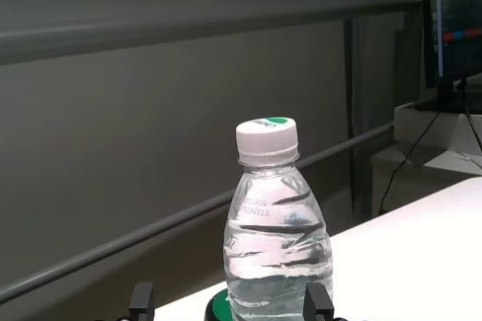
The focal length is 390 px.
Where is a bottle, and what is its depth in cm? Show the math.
Pixel: (277, 244)
Opposite edges: (224, 249), (330, 246)
Apparent span = √((330 − 224)² + (249 − 246)²) = 106 px
True span ≈ 5.7 cm
Distance from the camera = focal length × true span ÷ apparent span = 390 × 5.7 ÷ 106 = 21.0 cm
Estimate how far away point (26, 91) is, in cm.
69.2
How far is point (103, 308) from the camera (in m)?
0.893
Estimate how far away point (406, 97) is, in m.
1.189
